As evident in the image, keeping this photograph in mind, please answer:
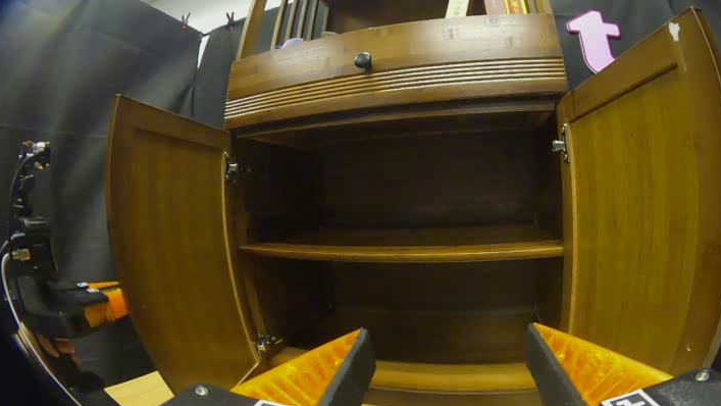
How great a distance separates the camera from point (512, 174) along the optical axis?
28.46 inches

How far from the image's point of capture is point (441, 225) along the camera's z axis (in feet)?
2.61

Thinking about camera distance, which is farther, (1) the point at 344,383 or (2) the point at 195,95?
(2) the point at 195,95

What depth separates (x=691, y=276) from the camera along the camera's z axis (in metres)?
0.12

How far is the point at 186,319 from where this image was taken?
0.46 metres

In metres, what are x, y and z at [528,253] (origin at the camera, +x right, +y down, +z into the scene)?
(0.225, 0.083, 0.398)

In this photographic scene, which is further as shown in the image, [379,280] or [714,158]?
[379,280]

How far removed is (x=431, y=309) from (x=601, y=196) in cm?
64.9

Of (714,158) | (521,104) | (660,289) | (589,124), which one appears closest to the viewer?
(714,158)

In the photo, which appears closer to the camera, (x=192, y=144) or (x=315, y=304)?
(x=192, y=144)

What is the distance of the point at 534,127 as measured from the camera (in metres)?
0.54

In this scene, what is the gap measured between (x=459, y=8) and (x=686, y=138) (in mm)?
572

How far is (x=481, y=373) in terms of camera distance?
511 mm

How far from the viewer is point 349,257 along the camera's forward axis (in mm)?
497

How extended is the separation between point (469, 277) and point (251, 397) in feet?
2.53

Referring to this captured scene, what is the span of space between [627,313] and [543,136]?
43.7 centimetres

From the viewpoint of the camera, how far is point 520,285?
72.9cm

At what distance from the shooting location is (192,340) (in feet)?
1.50

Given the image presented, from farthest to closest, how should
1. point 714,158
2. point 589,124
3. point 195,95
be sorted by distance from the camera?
1. point 195,95
2. point 589,124
3. point 714,158

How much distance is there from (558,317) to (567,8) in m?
1.02

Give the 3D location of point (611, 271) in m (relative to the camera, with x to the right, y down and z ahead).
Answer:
(0.236, 0.083, 0.242)

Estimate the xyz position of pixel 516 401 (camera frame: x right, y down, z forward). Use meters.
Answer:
(0.264, 0.445, 0.467)

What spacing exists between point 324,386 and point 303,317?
721mm
